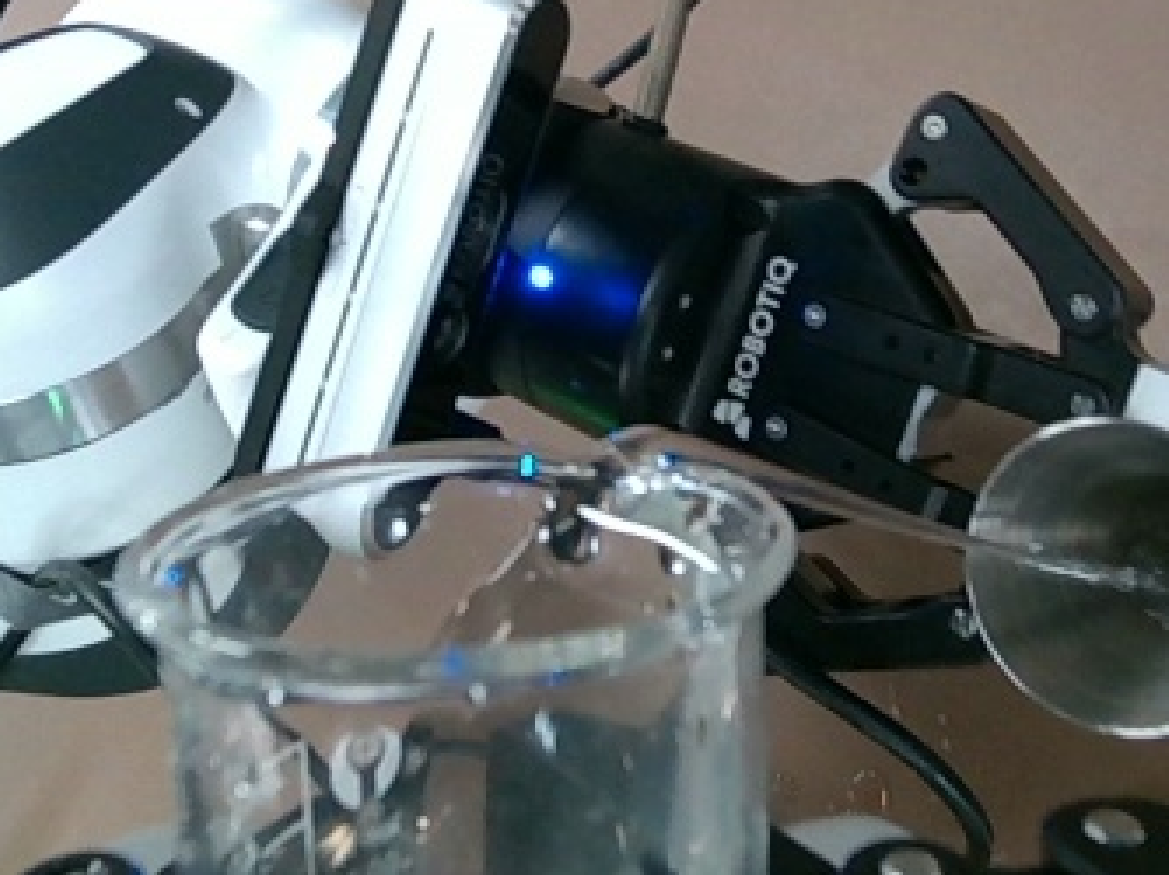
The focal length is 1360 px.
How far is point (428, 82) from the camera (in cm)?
27.1
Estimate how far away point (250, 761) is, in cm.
10.6
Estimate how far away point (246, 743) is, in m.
0.106
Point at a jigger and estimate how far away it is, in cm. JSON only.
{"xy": [1125, 600], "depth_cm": 24.3}
